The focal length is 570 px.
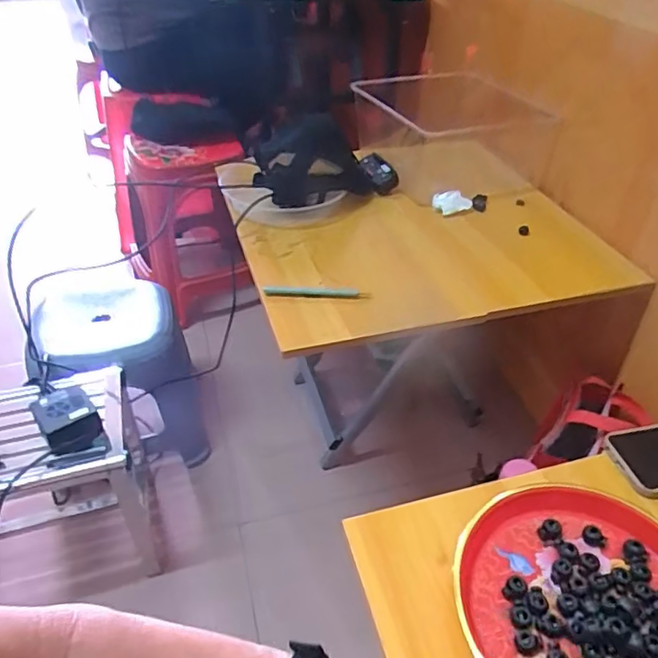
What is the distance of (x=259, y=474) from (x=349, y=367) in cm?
31.9

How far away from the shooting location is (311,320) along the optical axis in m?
0.825

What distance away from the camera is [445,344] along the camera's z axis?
1.149m

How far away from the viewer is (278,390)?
135.2cm

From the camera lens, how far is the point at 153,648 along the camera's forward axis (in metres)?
0.345

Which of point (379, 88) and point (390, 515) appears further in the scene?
point (379, 88)

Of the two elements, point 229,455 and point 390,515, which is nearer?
point 390,515

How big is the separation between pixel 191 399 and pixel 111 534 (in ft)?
0.873

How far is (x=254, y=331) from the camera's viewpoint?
1393 millimetres

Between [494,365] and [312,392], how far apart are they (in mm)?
424

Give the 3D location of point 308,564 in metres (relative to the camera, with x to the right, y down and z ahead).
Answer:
(-0.037, 0.420, 1.030)

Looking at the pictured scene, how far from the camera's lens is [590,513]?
1.742ft

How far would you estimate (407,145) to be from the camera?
43.55 inches

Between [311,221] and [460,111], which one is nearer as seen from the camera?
[311,221]

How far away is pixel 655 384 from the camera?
0.869 metres

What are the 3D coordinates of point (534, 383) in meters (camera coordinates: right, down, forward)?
(0.413, 0.110, 1.137)

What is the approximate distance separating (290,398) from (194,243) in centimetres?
55.5

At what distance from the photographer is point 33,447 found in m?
0.807

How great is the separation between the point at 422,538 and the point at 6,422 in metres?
0.613

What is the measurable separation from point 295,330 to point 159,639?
52.2cm

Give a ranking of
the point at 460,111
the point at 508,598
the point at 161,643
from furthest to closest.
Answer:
the point at 460,111 → the point at 508,598 → the point at 161,643

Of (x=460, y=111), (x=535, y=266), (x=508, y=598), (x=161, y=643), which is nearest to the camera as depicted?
(x=161, y=643)

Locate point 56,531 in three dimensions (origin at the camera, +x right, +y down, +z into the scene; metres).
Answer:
(-0.447, 0.333, 0.968)
